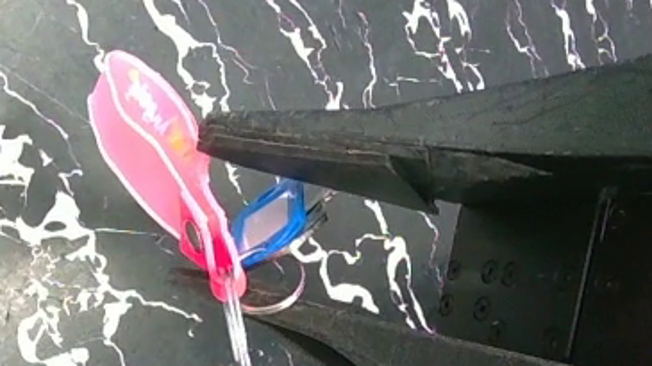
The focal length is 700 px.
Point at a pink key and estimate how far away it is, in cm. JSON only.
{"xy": [143, 125], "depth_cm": 16.9}
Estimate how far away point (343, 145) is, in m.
0.149
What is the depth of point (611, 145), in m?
0.125
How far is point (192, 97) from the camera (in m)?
0.330
